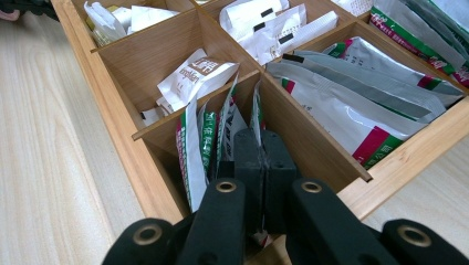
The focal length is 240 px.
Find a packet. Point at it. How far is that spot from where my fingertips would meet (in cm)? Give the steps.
Where the fingertips would meet: at (253, 146), depth ~ 11.2 cm
Packet: at (202, 74), depth ~ 14.6 cm
Forward = object depth - fingertip depth = 14.6 - 11.2 = 3.4 cm
Right of the fingertips ~ -2.8 cm
Down from the fingertips ~ -4.2 cm
Total distance = sqrt(forward**2 + right**2 + down**2) = sqrt(3.4**2 + (-2.8)**2 + (-4.2)**2) = 6.1 cm
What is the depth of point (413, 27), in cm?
12.5
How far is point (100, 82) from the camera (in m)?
0.13
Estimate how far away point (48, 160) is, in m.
0.19
